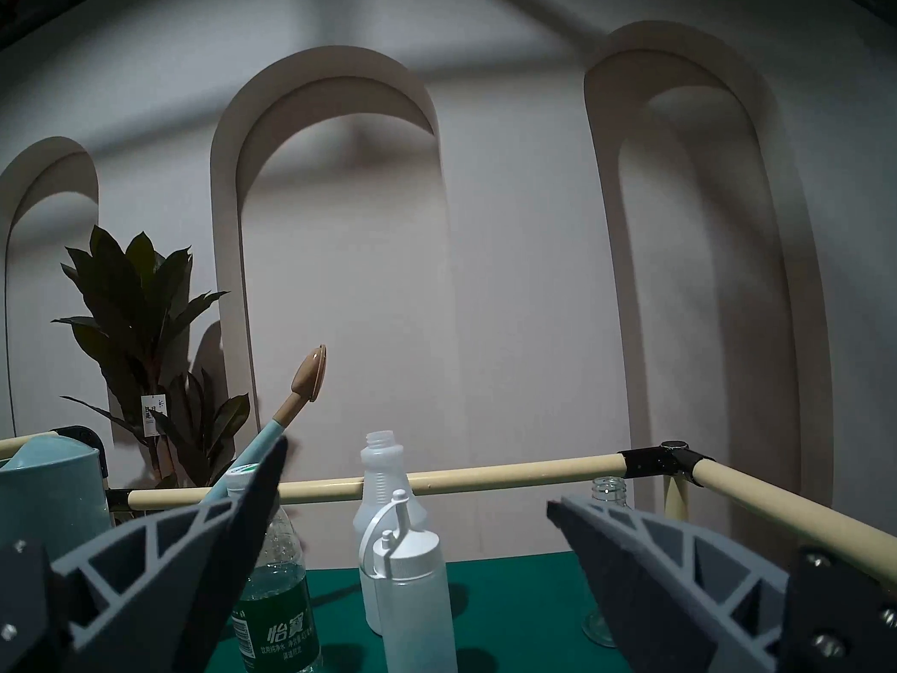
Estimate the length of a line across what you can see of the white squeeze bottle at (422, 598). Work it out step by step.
True size ≈ 4.9 cm
Edges: (378, 609), (448, 593)
Apparent size = sqrt((448 - 378)^2 + (609 - 593)^2) = 72 px
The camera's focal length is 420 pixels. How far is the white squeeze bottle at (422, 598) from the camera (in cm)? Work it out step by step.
Depth = focal length * true size / apparent size = 420 * 4.9 / 72 = 28.6 cm
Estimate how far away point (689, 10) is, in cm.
122.6
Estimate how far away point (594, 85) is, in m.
1.450
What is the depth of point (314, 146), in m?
1.527
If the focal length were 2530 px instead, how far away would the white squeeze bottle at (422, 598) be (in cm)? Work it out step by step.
Depth = focal length * true size / apparent size = 2530 * 4.9 / 72 = 172.2 cm
